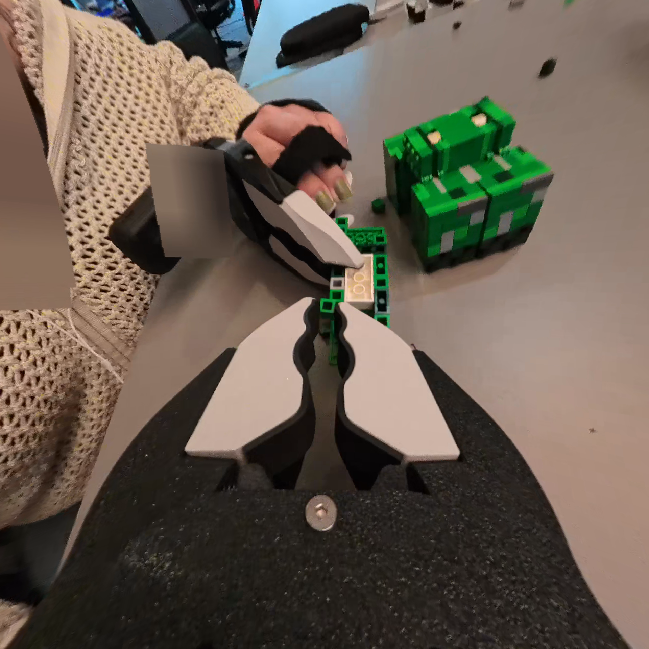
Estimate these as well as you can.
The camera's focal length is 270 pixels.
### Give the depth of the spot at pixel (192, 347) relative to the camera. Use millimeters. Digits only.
219

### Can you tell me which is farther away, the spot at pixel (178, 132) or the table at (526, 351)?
spot at pixel (178, 132)

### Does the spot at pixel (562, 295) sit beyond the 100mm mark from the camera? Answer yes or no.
yes

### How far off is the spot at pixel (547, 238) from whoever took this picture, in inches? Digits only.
7.0

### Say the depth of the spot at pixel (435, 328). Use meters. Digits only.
0.169

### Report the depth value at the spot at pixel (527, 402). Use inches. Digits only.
5.4

